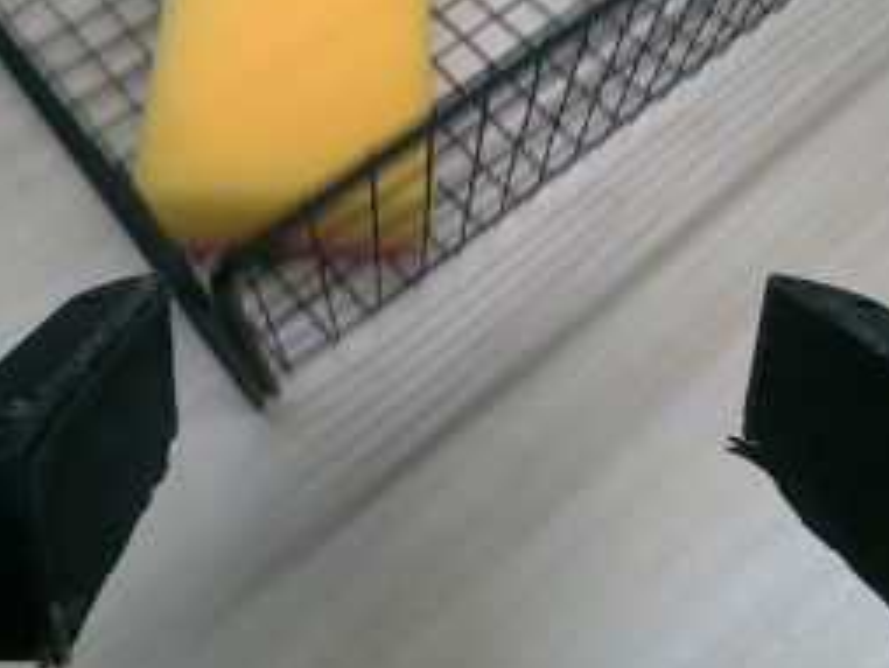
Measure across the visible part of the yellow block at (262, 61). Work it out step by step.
Physical span: about 6.7 cm
Endpoints: (155, 61), (428, 61)
Span in the image = 428 - 155 = 273 px
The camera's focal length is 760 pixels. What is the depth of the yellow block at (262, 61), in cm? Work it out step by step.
Distance = focal length * physical span / span in the image = 760 * 6.7 / 273 = 18.7 cm
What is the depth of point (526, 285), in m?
0.199
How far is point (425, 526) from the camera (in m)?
0.176
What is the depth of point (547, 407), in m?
0.187
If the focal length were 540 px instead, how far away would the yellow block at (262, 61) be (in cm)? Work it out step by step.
Distance = focal length * physical span / span in the image = 540 * 6.7 / 273 = 13.3 cm
